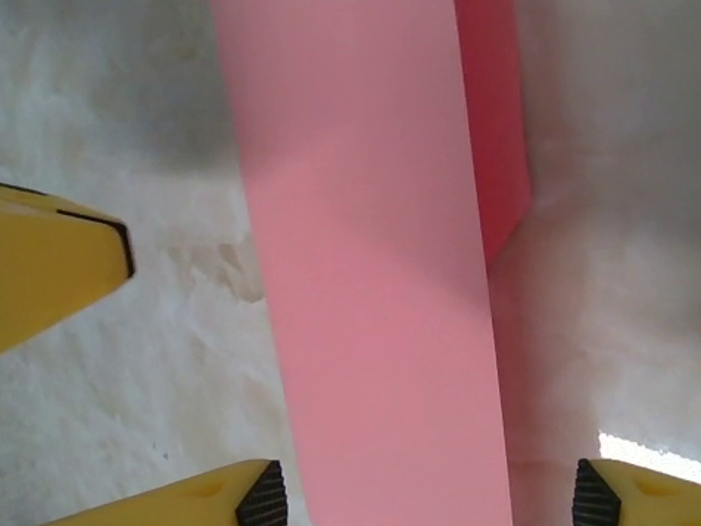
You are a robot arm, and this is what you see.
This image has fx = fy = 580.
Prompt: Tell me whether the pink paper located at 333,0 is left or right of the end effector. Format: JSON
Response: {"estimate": "left"}

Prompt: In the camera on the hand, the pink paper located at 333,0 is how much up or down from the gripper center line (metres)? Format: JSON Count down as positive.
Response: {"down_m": -0.070}

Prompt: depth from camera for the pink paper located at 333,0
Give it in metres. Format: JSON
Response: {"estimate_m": 0.150}

